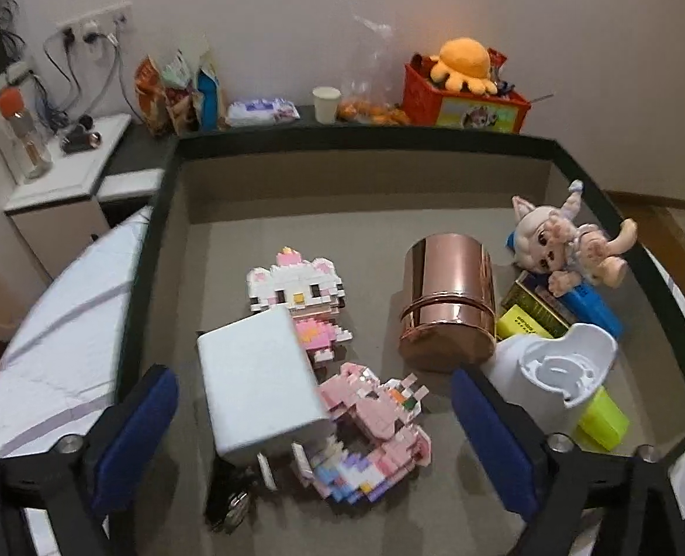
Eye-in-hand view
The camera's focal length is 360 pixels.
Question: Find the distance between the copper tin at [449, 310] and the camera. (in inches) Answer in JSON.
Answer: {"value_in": 5.8}

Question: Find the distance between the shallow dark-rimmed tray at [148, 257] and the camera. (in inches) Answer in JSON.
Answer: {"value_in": 5.6}

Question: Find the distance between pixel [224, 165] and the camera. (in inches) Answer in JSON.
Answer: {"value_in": 8.3}

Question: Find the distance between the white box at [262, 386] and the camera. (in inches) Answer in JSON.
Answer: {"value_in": 4.8}

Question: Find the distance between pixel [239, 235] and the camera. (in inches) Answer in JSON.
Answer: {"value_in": 8.6}

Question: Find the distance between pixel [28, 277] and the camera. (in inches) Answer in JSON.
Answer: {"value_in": 29.0}

